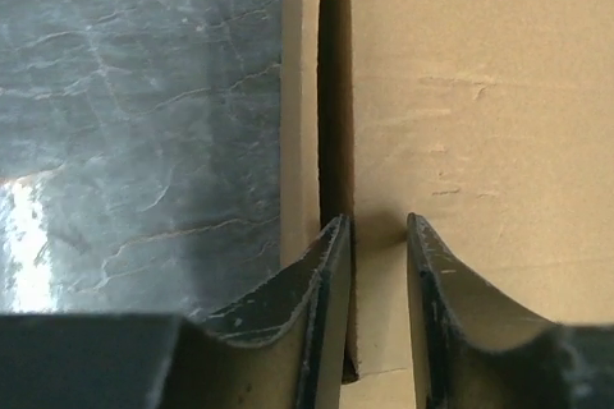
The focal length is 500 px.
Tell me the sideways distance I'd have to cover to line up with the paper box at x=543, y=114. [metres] Right: 0.058 m
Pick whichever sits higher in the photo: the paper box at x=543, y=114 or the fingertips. The paper box at x=543, y=114
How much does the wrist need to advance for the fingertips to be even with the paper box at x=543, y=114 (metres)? 0.044 m
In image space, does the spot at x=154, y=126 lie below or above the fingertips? Above
